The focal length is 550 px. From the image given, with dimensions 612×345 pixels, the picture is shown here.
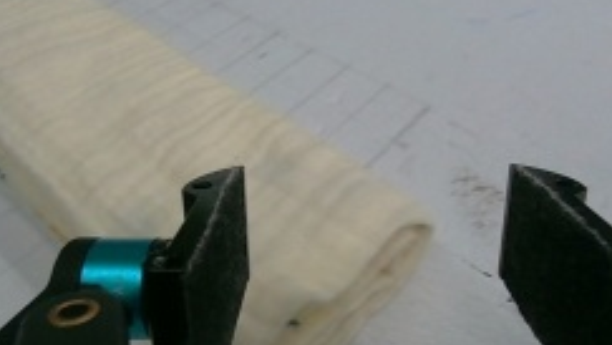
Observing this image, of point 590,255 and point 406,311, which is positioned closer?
point 590,255

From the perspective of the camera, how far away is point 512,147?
0.19m

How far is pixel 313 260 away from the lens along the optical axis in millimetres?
134

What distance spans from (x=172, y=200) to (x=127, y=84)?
0.186ft

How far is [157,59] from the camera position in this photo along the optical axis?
0.646 ft

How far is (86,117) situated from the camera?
173 millimetres

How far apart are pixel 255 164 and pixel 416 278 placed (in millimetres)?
57

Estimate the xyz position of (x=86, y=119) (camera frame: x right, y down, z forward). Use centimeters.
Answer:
(-6.8, -1.6, 17.2)

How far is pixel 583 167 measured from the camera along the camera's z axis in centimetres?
18.7

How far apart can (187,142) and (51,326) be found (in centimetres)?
10.5

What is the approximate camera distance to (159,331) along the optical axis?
0.07 metres

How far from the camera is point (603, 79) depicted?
21.9cm

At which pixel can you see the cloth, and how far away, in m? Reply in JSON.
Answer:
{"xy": [99, 114], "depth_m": 0.174}

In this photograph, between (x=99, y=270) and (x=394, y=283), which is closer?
(x=99, y=270)

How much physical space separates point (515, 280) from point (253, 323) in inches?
2.40

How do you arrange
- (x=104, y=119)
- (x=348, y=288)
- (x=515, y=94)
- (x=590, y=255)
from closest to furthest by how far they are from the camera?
(x=590, y=255)
(x=348, y=288)
(x=104, y=119)
(x=515, y=94)

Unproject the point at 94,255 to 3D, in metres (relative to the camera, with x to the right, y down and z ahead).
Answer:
(-0.030, 0.012, 0.079)

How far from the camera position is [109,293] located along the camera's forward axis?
0.07 m
